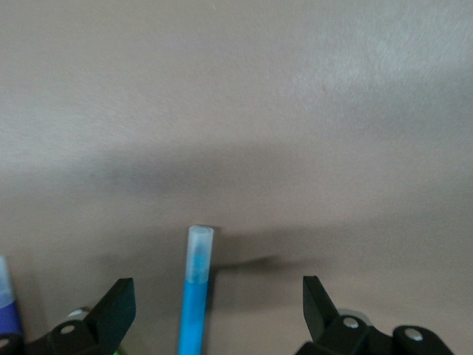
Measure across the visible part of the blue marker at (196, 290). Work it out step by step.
Physical size ≈ 1.4 cm
Edges: (184, 289), (206, 291)
Size in pixels = sqrt((206 - 184)^2 + (291 - 289)^2) = 22 px
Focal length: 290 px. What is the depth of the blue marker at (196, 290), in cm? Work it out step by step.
Distance from the camera = focal length * physical size / size in pixels = 290 * 1.4 / 22 = 18.5 cm
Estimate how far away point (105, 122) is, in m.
0.180
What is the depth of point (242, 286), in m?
0.193
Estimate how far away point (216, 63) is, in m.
0.167
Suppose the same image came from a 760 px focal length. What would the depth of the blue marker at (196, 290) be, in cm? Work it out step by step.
Distance from the camera = focal length * physical size / size in pixels = 760 * 1.4 / 22 = 48.4 cm
